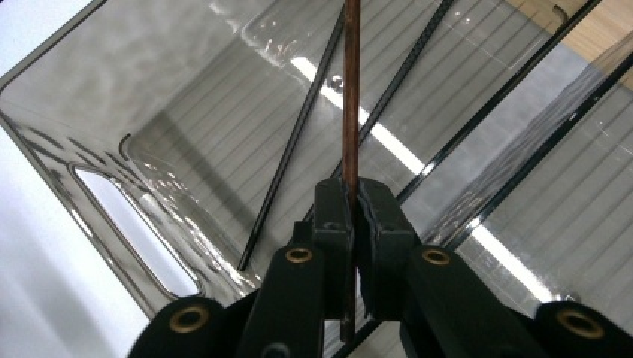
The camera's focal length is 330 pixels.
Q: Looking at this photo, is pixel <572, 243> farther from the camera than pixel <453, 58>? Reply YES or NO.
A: NO
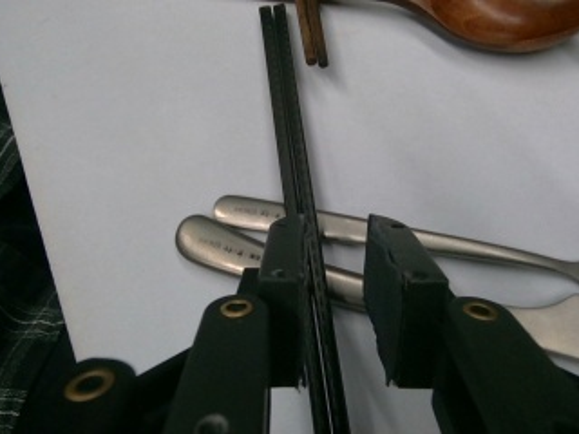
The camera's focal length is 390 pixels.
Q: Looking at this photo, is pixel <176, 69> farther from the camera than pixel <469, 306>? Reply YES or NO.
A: YES
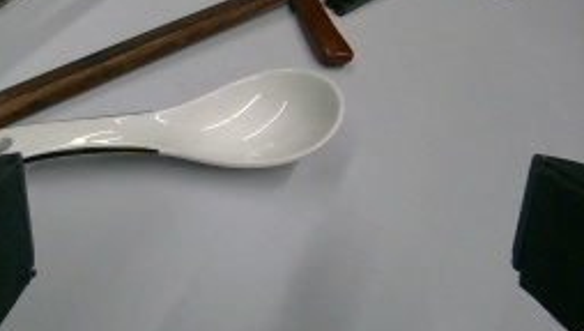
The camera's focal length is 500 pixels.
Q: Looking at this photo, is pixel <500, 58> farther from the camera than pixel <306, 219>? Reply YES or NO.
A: YES
